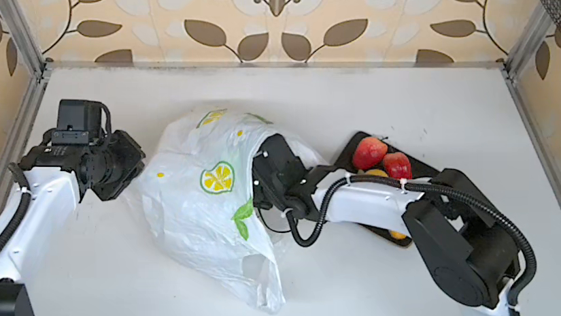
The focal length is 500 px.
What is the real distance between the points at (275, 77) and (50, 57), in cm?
57.3
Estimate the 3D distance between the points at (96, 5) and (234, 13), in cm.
31.3
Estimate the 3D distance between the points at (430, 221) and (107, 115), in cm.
45.4
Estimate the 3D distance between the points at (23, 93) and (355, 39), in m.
0.828
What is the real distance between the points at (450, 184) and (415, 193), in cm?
4.0
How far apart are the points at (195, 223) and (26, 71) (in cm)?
75.3
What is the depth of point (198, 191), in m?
0.760
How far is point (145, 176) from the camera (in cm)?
79.3
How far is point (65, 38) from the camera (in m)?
1.217
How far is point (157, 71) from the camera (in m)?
1.231
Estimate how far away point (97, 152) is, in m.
0.728
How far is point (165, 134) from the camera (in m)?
0.919
